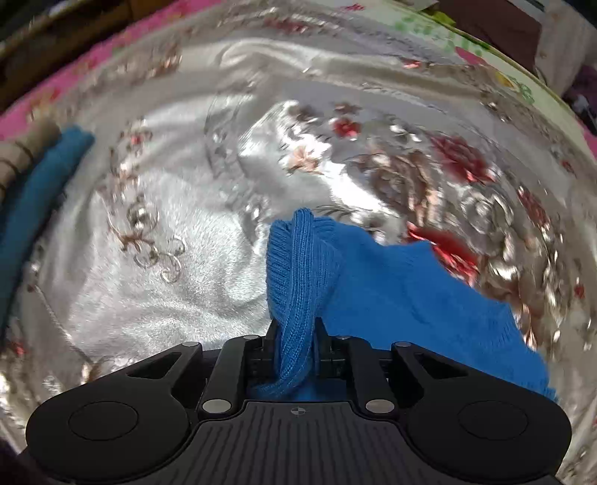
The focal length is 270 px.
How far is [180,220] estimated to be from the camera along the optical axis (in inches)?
8.92

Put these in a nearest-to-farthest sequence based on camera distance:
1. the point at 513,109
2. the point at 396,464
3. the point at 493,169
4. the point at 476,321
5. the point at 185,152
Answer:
the point at 396,464
the point at 476,321
the point at 185,152
the point at 493,169
the point at 513,109

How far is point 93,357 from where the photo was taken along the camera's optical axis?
0.566ft

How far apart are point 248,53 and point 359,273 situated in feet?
1.14

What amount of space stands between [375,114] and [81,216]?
1.170 feet

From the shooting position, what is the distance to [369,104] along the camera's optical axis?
0.32m

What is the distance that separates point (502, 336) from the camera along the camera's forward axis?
20.1cm

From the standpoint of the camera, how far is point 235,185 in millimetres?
247

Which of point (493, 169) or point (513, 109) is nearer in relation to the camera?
point (493, 169)

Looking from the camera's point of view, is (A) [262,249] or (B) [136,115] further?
(B) [136,115]

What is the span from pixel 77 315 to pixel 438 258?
1.092 ft

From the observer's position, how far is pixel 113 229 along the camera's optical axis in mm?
215

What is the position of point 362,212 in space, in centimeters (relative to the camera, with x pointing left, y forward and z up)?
(-5.8, 25.1, 4.2)

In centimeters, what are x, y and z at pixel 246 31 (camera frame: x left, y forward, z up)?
(9.9, 38.9, 42.5)

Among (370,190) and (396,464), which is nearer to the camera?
(396,464)

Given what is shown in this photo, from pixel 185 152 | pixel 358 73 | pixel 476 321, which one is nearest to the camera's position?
pixel 476 321

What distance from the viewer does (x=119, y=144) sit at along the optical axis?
0.24m

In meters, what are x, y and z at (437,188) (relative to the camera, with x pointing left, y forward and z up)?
(-0.150, 0.273, 0.075)

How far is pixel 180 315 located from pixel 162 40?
54.5 centimetres

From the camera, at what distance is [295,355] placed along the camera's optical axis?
11.8 centimetres

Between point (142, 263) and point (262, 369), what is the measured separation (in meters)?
0.17

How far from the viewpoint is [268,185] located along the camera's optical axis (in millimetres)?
253

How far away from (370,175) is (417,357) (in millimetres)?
225
